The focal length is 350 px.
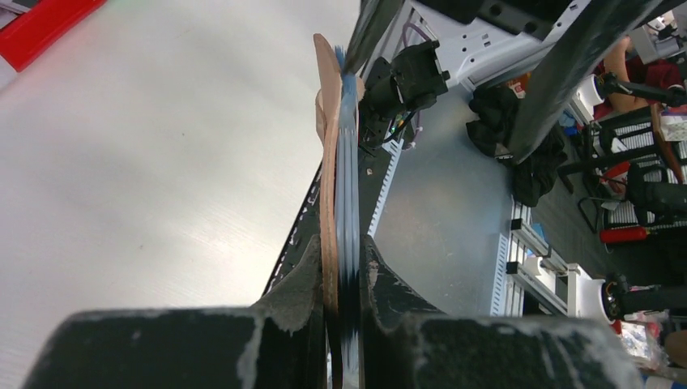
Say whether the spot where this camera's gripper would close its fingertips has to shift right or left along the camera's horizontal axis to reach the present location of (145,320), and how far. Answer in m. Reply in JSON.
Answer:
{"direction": "left", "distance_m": 0.018}

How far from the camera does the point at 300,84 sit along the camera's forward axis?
528 millimetres

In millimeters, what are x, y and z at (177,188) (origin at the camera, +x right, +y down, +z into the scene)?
(-191, -8, 387)

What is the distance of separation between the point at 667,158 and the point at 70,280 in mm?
3808

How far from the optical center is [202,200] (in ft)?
1.32

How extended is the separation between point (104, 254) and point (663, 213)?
14.285 feet

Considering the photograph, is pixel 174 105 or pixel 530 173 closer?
pixel 174 105

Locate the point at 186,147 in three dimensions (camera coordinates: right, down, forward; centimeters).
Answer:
(-18.8, -5.6, 40.4)

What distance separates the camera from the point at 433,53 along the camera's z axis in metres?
0.48

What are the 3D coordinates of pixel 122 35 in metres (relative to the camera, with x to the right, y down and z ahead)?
(-0.251, -0.178, 0.385)

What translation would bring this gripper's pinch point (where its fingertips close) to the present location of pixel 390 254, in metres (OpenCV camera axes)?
(0.069, 0.077, 0.417)

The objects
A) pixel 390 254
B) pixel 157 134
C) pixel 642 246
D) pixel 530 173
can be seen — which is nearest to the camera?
pixel 157 134

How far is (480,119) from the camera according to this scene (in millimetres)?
808

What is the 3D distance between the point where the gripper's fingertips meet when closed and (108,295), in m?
0.30

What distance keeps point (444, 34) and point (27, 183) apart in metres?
0.50

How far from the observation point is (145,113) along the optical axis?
0.38 m

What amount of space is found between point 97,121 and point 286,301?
37.8cm

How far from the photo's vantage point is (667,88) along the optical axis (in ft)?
4.01

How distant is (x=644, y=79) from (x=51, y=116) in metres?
1.82

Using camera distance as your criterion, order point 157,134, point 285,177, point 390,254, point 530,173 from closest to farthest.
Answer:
point 157,134 → point 285,177 → point 390,254 → point 530,173

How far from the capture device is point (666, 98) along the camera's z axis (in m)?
1.20

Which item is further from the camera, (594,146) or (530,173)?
(594,146)

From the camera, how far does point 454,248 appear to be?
0.68 m

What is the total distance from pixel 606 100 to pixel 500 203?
0.95 m

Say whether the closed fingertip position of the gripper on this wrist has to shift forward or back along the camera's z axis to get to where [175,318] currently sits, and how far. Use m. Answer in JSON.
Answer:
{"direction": "back", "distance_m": 0.115}

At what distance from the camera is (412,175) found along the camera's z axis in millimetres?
644

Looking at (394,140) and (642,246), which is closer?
(394,140)
